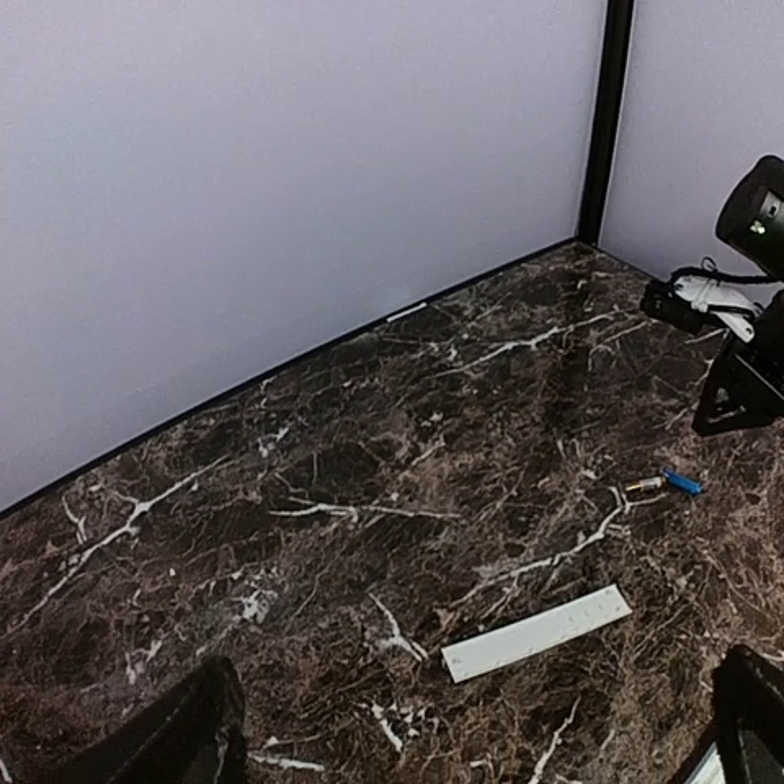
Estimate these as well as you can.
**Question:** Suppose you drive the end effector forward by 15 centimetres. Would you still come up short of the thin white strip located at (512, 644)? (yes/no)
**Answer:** yes

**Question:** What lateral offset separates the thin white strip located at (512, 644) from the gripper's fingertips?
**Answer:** right by 2.8 centimetres

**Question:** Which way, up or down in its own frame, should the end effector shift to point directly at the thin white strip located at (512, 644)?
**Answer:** down

